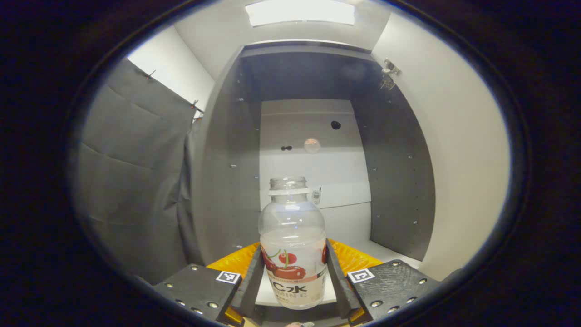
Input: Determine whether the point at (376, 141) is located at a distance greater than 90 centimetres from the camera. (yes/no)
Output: no
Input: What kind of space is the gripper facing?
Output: It is facing the inside of a dark grey cabinet or locker with a pale back panel.
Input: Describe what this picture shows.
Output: A fisheye view shows a gripper with black and yellow parts holding a clear plastic bottle with cherries on its label in front of an open cabinet-like space.
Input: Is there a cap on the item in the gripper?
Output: No, its top is uncapped.
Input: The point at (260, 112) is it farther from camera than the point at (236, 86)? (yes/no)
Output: yes
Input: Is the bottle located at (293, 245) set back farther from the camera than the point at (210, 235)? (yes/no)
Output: no
